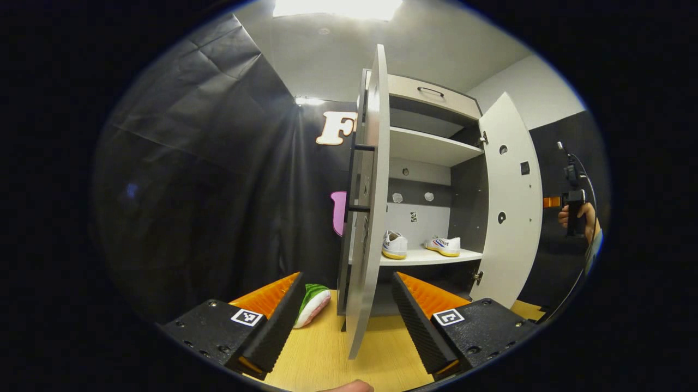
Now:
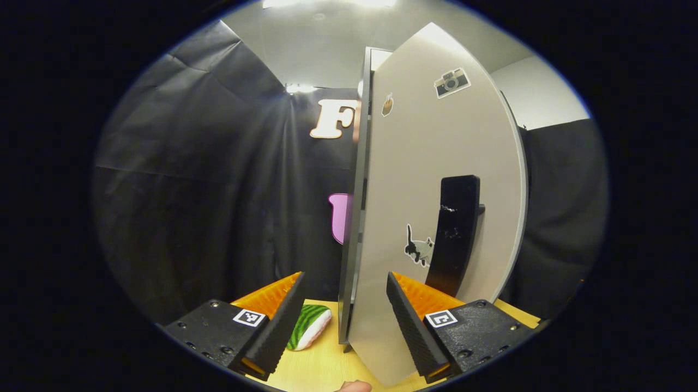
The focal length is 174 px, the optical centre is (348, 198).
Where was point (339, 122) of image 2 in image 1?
[341, 131]
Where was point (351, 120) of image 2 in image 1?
[351, 129]
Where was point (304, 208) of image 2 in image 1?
[309, 203]
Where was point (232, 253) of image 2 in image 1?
[243, 238]
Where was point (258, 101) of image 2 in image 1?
[274, 109]
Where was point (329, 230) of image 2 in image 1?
[330, 223]
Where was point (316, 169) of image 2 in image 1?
[320, 170]
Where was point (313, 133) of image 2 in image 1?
[318, 140]
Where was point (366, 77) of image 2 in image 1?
[362, 94]
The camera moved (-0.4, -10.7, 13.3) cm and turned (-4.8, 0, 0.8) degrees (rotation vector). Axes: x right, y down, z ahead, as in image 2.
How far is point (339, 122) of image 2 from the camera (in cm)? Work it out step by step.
Match in image 1: (341, 131)
Lens distortion: too large to triangulate
Depth by eye ≈ 92.7 cm
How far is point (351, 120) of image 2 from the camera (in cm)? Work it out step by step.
Match in image 1: (351, 129)
Lens distortion: too large to triangulate
Depth by eye ≈ 91.8 cm
